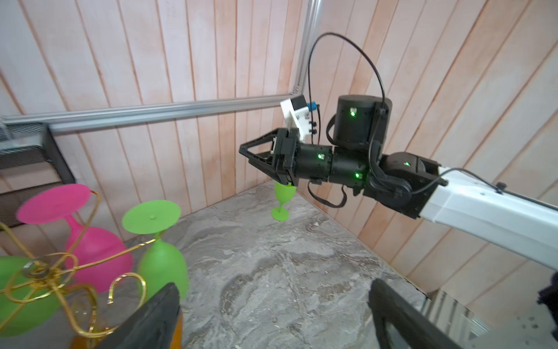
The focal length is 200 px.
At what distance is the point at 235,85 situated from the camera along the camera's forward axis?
2.153 feet

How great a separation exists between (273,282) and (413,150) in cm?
56.9

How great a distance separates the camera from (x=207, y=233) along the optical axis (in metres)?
0.69

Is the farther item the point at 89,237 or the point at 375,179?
the point at 89,237

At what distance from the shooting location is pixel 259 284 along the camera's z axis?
0.57 metres

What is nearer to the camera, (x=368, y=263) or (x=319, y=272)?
(x=319, y=272)

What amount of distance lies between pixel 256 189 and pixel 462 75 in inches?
29.53

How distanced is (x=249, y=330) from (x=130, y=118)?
1.851 feet

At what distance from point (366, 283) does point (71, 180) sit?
2.696 feet

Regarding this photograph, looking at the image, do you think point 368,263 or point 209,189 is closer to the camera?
point 368,263

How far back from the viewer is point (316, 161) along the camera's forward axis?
0.31 m

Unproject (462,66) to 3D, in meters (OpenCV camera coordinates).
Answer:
(0.464, -0.261, 0.479)

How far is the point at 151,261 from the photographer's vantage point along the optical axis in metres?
0.31

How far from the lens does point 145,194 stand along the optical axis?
0.63 meters

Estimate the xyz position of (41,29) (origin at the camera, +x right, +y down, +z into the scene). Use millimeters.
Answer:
(-427, -261, 361)

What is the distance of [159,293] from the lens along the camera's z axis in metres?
0.08

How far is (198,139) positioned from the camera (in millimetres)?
663

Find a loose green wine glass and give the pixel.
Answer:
[283, 194]
